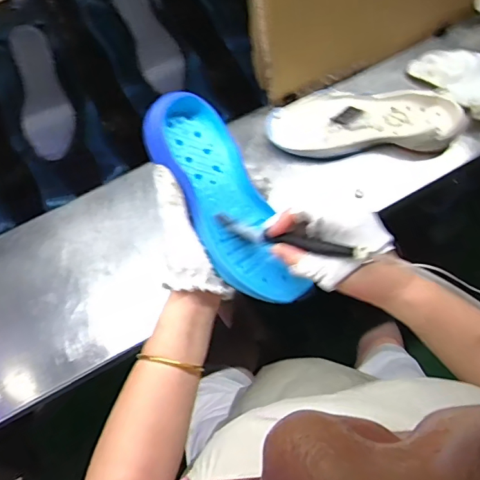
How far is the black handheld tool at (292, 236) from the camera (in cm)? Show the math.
Edges: (217, 220), (369, 257)
True size parallel to the image plane ~ 14.4 cm
Size in pixels = sqrt((369 - 217)**2 + (257 - 220)**2) = 156 px
Focal length ~ 480 px
Depth = focal length * true size / size in pixels = 480 * 14.4 / 156 = 44.3 cm
